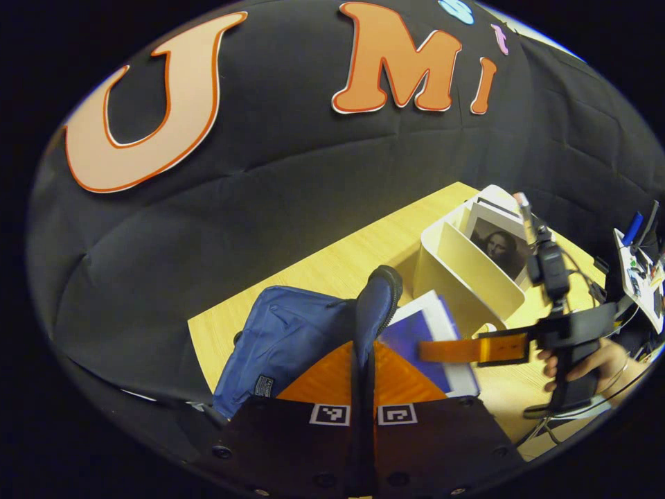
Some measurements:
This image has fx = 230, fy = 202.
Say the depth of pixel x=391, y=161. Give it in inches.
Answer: about 19.4 in
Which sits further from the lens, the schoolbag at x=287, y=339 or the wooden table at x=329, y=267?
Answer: the wooden table
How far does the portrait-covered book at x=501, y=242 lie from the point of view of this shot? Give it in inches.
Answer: about 12.7 in
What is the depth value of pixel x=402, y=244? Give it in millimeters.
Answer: about 589 mm
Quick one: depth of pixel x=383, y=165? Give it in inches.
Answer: about 19.3 in
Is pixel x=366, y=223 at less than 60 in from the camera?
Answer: yes
